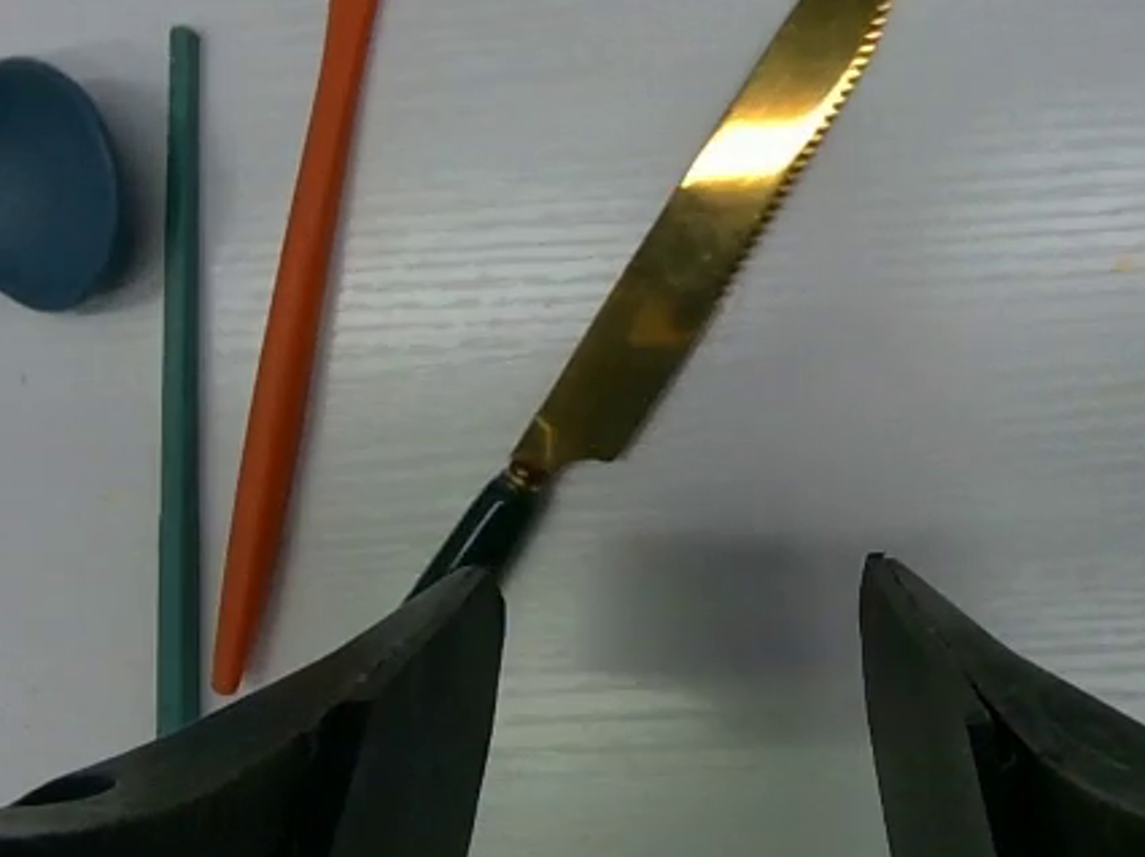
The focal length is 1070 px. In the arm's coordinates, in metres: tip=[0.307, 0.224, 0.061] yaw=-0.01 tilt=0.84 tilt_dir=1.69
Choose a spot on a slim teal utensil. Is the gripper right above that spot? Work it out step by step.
Slim teal utensil: at (181, 451)
Going straight down, the gripper lands at: (715, 555)
Error right in the picture ≈ -0.096 m
Error up in the picture ≈ 0.019 m
Picture right, in the arm's axes = (cos(yaw), sin(yaw)) = (cos(-0.01), sin(-0.01)) = (1.000, -0.010)
Picture up, in the arm's axes = (-sin(yaw), cos(yaw)) = (0.010, 1.000)
Move = error right · picture right + error up · picture up = -0.096 · (1.000, -0.010) + 0.019 · (0.010, 1.000) = (-0.096, 0.020) m
Target = tip + move = (0.307, 0.224) + (-0.096, 0.020) = (0.211, 0.244) m
Length of the move = √((-0.096)² + 0.020²) = 0.098 m
Lined up (within 0.02 m)? 0.098 ≥ 0.02, so no
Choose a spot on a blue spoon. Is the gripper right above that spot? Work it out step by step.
Blue spoon: at (39, 230)
Going straight down, the gripper lands at: (715, 555)
Error right in the picture ≈ -0.115 m
Error up in the picture ≈ 0.058 m
Picture right, in the arm's axes = (cos(yaw), sin(yaw)) = (cos(-0.01), sin(-0.01)) = (1.000, -0.010)
Picture up, in the arm's axes = (-sin(yaw), cos(yaw)) = (0.010, 1.000)
Move = error right · picture right + error up · picture up = -0.115 · (1.000, -0.010) + 0.058 · (0.010, 1.000) = (-0.114, 0.059) m
Target = tip + move = (0.307, 0.224) + (-0.114, 0.059) = (0.193, 0.283) m
Length of the move = √((-0.114)² + 0.059²) = 0.128 m
Lined up (within 0.02 m)? 0.128 ≥ 0.02, so no
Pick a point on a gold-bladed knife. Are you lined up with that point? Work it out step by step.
Gold-bladed knife: at (647, 324)
Going straight down, the gripper lands at: (715, 555)
Error right in the picture ≈ -0.010 m
Error up in the picture ≈ 0.039 m
Picture right, in the arm's axes = (cos(yaw), sin(yaw)) = (cos(-0.01), sin(-0.01)) = (1.000, -0.010)
Picture up, in the arm's axes = (-sin(yaw), cos(yaw)) = (0.010, 1.000)
Move = error right · picture right + error up · picture up = -0.010 · (1.000, -0.010) + 0.039 · (0.010, 1.000) = (-0.010, 0.039) m
Target = tip + move = (0.307, 0.224) + (-0.010, 0.039) = (0.297, 0.263) m
Length of the move = √((-0.010)² + 0.039²) = 0.040 m
Lined up (within 0.02 m)? 0.040 ≥ 0.02, so no
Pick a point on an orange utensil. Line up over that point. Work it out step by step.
Orange utensil: at (270, 470)
Going straight down, the gripper lands at: (715, 555)
Error right in the picture ≈ -0.078 m
Error up in the picture ≈ 0.015 m
Picture right, in the arm's axes = (cos(yaw), sin(yaw)) = (cos(-0.01), sin(-0.01)) = (1.000, -0.010)
Picture up, in the arm's axes = (-sin(yaw), cos(yaw)) = (0.010, 1.000)
Move = error right · picture right + error up · picture up = -0.078 · (1.000, -0.010) + 0.015 · (0.010, 1.000) = (-0.078, 0.016) m
Target = tip + move = (0.307, 0.224) + (-0.078, 0.016) = (0.229, 0.240) m
Length of the move = √((-0.078)² + 0.016²) = 0.080 m
Lined up before moving (within 0.02 m)? 0.080 ≥ 0.02, so no
